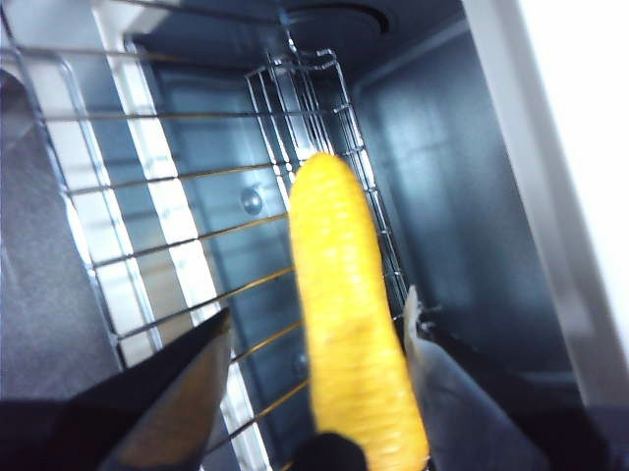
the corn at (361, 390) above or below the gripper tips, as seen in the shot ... Below.
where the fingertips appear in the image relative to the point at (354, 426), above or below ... Above.
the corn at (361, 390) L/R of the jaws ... Right.
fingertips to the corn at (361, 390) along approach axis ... 0.4 in.
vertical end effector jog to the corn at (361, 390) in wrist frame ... Down by 1.4 in.
